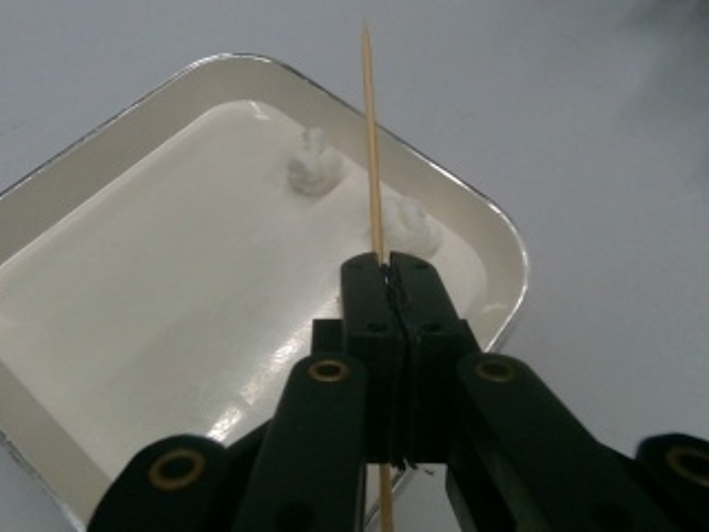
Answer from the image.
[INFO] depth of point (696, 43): 24.6 cm
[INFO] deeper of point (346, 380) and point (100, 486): point (100, 486)
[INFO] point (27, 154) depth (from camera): 18.1 cm
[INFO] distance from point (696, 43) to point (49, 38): 31.0 cm
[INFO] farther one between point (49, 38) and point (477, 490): point (49, 38)
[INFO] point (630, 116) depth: 21.9 cm
